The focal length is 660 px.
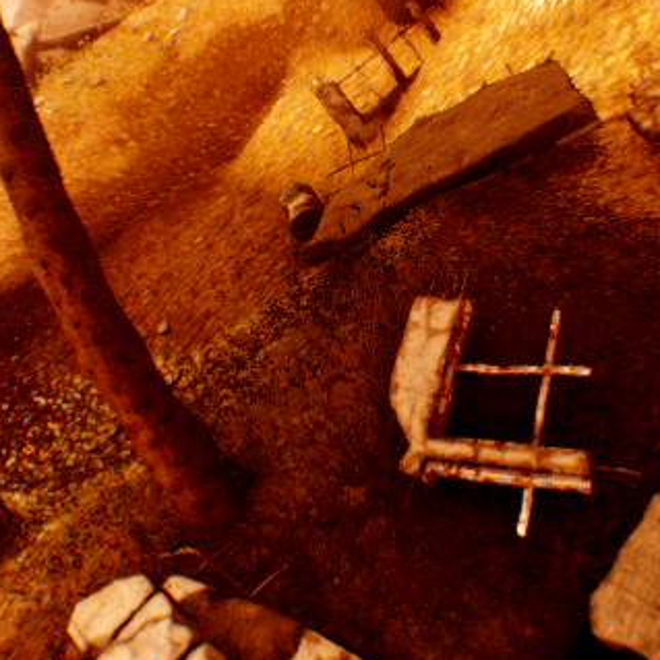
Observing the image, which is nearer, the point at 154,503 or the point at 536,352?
the point at 536,352

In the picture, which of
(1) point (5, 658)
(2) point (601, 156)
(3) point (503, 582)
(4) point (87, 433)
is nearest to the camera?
(3) point (503, 582)

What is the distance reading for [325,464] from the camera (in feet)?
18.0

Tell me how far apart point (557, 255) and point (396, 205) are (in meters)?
2.13

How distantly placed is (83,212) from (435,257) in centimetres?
1115

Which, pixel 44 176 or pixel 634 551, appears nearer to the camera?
pixel 634 551

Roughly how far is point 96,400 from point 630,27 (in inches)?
360

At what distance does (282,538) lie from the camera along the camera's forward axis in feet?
17.1

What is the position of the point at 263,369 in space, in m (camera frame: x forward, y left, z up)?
(7.32, 0.68, -0.36)

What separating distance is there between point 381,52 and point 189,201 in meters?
5.48

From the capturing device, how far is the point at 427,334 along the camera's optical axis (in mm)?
5385

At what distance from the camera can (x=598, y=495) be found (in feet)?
14.2

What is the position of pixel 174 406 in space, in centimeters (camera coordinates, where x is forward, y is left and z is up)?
(510, 112, -51)

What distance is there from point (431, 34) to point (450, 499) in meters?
10.4

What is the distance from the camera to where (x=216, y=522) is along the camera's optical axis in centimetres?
539

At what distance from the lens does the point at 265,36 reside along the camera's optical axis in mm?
16676

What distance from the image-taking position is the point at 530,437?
16.3ft

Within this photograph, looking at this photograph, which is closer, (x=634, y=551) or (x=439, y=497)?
(x=634, y=551)

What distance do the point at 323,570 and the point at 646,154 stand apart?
5.20 m

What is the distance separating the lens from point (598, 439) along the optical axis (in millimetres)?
4658

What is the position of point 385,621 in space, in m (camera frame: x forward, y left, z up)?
(4.55, -0.38, -1.80)

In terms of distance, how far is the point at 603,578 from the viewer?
3.73 metres

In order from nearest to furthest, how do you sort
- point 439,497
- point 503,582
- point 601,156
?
1. point 503,582
2. point 439,497
3. point 601,156
